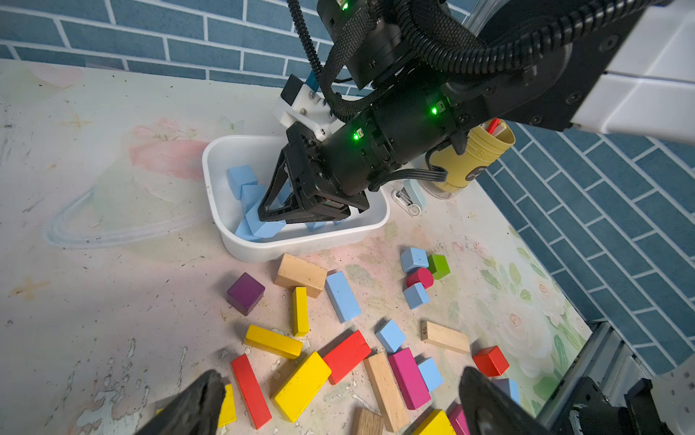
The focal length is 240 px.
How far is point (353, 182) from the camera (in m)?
0.20
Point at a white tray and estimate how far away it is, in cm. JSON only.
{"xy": [230, 151], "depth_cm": 32.4}
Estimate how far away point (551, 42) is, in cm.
10.4
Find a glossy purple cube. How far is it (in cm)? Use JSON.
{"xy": [244, 293], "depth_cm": 26.4}
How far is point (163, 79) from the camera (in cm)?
41.4
